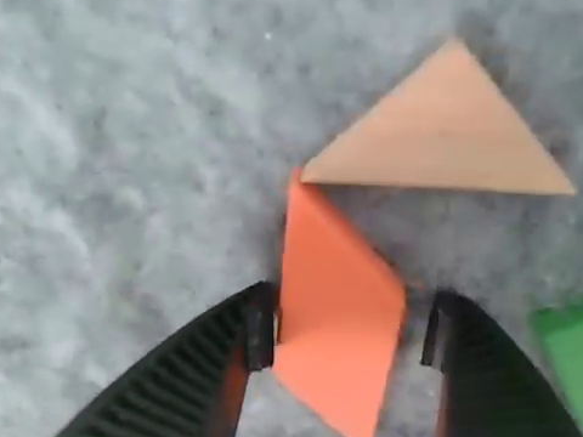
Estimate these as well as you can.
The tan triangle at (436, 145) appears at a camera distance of 9.1 cm.
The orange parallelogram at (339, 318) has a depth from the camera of 11.3 cm.
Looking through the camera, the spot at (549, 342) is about 10.4 cm away.
